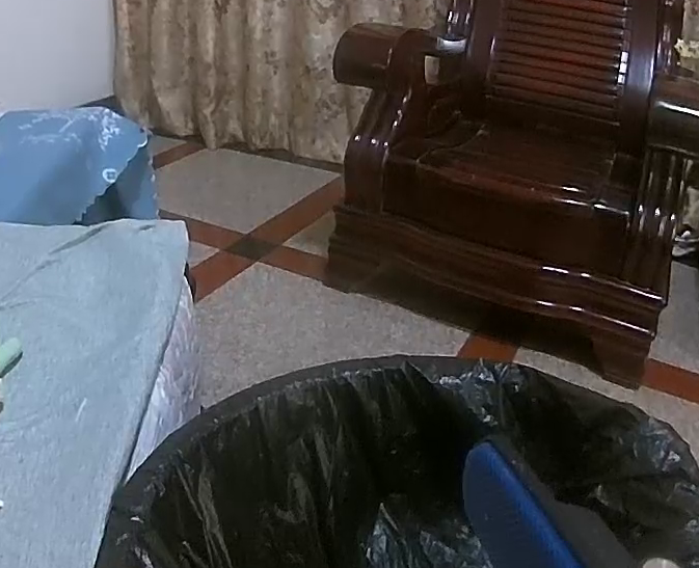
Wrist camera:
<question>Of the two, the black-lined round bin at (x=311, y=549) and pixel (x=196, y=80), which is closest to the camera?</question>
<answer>the black-lined round bin at (x=311, y=549)</answer>
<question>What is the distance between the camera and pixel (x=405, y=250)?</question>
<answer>approx. 1451 mm</answer>
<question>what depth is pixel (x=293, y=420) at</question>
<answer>approx. 429 mm</answer>
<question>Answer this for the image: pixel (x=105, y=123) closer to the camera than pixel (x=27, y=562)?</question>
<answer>no</answer>
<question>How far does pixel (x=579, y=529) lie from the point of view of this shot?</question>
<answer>approx. 89 mm</answer>
